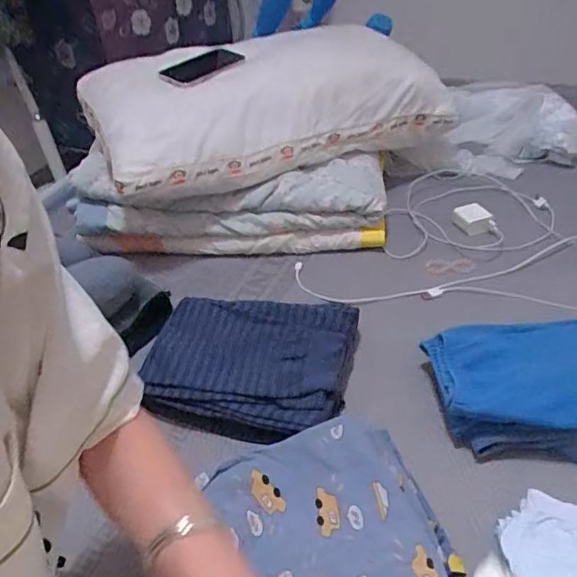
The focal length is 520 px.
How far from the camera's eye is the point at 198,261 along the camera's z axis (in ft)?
2.986

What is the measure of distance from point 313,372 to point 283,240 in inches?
12.96

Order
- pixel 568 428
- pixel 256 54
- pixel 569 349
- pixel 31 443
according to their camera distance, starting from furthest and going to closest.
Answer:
pixel 256 54, pixel 569 349, pixel 568 428, pixel 31 443

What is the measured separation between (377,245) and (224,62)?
0.487 metres

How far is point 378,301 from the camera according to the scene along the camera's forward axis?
81.6 centimetres

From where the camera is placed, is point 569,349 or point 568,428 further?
point 569,349

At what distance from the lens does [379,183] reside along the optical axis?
0.943 metres

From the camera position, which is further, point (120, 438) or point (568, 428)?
point (568, 428)

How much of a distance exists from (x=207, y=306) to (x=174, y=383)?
13.2 centimetres

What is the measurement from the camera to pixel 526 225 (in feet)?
3.056

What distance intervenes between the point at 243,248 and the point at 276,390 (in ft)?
1.162

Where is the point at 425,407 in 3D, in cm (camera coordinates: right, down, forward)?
(21.8, 18.9, 82.9)

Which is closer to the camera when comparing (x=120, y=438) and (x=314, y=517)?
(x=120, y=438)

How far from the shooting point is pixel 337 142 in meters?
0.926

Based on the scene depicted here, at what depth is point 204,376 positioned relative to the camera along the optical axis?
65.1 centimetres

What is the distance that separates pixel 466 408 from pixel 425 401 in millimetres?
243

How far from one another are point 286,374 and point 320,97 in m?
0.537

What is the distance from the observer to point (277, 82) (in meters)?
0.998

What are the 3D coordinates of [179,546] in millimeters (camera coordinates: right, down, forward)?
(-69, 164, 330)

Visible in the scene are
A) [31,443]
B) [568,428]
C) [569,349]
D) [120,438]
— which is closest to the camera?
[31,443]

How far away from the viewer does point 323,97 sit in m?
0.930

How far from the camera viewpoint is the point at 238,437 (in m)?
0.622

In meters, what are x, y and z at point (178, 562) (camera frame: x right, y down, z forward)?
(-0.069, 0.171, 0.325)
